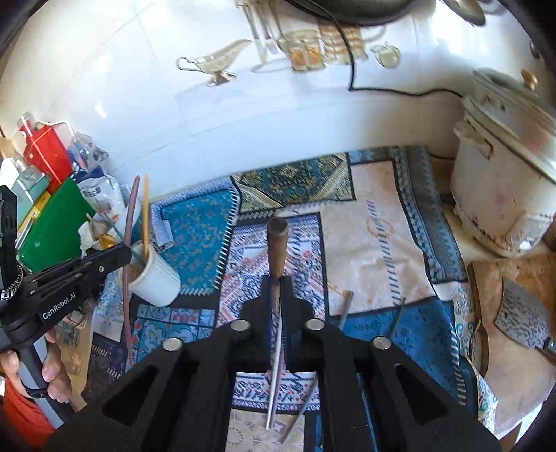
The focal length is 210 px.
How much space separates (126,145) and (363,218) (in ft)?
1.780

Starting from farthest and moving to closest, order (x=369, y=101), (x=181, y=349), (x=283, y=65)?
(x=369, y=101)
(x=283, y=65)
(x=181, y=349)

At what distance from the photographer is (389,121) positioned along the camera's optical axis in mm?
321

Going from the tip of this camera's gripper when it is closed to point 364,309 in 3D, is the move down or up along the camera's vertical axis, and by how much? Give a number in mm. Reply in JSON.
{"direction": "down", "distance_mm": 76}

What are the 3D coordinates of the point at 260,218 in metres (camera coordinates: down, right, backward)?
(-0.022, -0.024, -0.430)

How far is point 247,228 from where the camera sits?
1.388ft

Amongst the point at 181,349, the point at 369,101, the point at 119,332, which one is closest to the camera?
the point at 181,349

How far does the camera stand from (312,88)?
11.77 inches

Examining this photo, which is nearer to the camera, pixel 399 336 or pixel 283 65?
pixel 399 336

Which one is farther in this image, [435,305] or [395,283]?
[395,283]

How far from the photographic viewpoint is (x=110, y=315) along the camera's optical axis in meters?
0.367

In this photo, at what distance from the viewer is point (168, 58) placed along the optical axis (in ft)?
0.830

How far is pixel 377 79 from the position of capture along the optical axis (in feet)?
0.866

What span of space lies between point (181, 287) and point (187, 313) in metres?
0.057

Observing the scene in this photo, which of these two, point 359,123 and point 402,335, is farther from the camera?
point 359,123

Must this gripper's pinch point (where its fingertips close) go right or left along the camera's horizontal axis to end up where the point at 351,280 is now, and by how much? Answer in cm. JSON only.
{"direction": "right", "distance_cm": 11.8}

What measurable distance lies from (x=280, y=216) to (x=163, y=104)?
32.8 centimetres

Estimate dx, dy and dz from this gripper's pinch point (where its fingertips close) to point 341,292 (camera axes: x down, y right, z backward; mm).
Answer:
(55, 101, -162)

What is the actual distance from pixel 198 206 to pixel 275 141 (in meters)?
0.251

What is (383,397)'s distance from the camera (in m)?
0.041

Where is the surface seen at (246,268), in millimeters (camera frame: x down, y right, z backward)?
(66, -43, -360)

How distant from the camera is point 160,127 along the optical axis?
1.204ft

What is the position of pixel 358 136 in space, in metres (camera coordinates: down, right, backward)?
(-0.179, 0.165, -0.358)

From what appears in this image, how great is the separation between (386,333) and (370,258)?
0.120 meters

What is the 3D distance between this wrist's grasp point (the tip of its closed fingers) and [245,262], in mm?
249

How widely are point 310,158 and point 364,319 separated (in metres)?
0.312

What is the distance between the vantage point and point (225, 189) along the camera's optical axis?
472 mm
